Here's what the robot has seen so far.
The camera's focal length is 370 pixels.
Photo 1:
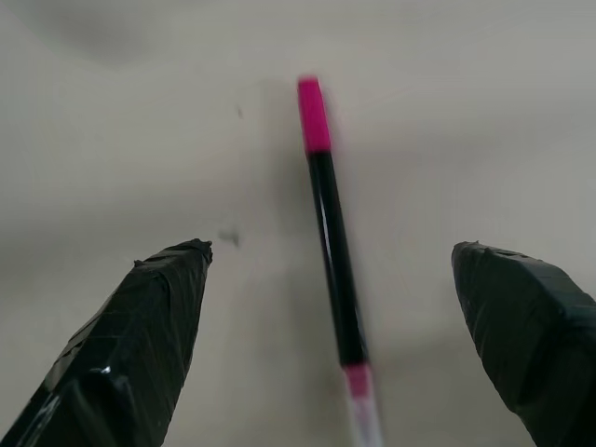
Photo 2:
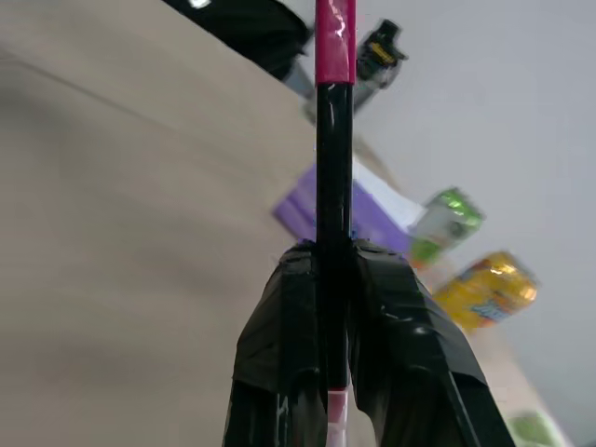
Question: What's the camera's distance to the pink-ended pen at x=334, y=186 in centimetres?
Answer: 9

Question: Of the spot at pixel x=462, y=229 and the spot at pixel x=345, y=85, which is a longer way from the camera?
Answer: spot at pixel x=462, y=229

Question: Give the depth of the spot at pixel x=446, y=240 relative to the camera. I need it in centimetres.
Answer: 40

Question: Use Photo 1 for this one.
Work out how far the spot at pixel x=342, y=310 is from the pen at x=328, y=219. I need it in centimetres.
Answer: 3

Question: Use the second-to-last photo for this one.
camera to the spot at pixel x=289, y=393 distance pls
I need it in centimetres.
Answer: 13

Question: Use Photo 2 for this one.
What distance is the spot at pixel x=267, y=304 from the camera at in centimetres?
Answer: 7

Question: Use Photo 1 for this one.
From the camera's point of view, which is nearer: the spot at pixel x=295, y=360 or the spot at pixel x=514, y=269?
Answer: spot at pixel x=514, y=269

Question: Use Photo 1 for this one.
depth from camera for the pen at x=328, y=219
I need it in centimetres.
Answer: 14

